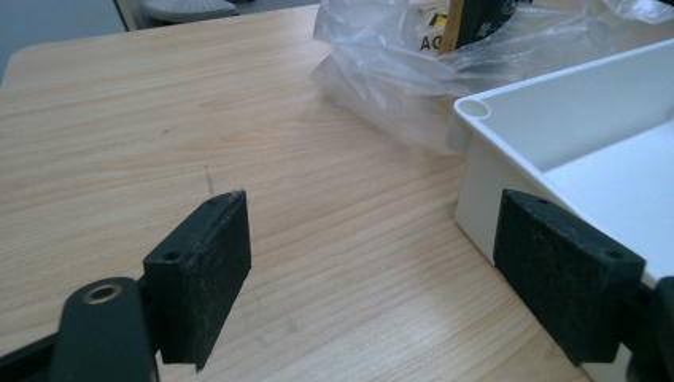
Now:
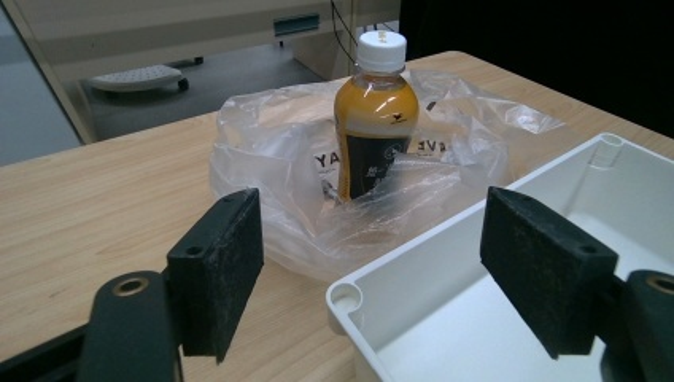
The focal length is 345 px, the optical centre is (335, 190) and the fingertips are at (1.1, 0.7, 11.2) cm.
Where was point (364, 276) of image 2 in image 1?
[492, 96]
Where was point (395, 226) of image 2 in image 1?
[519, 61]
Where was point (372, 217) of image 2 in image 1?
[492, 53]
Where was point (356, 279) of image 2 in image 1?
[483, 98]
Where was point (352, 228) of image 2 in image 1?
[473, 59]
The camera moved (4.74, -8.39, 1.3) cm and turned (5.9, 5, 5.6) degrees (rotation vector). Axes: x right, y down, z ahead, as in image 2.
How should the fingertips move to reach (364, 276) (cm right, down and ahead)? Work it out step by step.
Same point in image 1: (492, 96)
Lens distortion: small
Without the rotation = (492, 96) rotated by (-5.9, -5, -5.6) degrees = (446, 123)
Parallax in y = 123 - 276 = -153 px
Pixels from centre = 123 - 190 = -67 px
Depth = (focal length * move down - pixels from centre * move ahead) / parallax = (345 * (-8.39) - (-67) * 1.3) / (-153) = (-2894.55 - (-87.1)) / (-153) = -2807.45 / (-153) = 18.3 cm
Right of the camera = (x - centre x) * depth / focal length = (364 - 335) * 18.3 / 345 = 1.5 cm
Down from the camera = (y - centre y) * depth / focal length = (276 - 190) * 18.3 / 345 = 4.6 cm
From the fingertips = (right, down, depth) - fingertips = (1.5, 4.6, 18.3) - (1.1, 0.7, 11.2) = (0.4, 3.9, 7.1) cm
Between the fingers? no
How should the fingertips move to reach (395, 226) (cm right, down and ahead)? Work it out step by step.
Same point in image 1: (519, 61)
Lens distortion: small
Without the rotation = (519, 61) rotated by (-5.9, -5, -5.6) degrees = (466, 90)
Parallax in y = 90 - 226 = -136 px
Pixels from centre = 90 - 190 = -100 px
Depth = (focal length * move down - pixels from centre * move ahead) / parallax = (345 * (-8.39) - (-100) * 1.3) / (-136) = (-2894.55 - (-130)) / (-136) = -2764.55 / (-136) = 20.3 cm
Right of the camera = (x - centre x) * depth / focal length = (395 - 335) * 20.3 / 345 = 3.5 cm
Down from the camera = (y - centre y) * depth / focal length = (226 - 190) * 20.3 / 345 = 2.1 cm
From the fingertips = (right, down, depth) - fingertips = (3.5, 2.1, 20.3) - (1.1, 0.7, 11.2) = (2.4, 1.4, 9.1) cm
Between the fingers? no
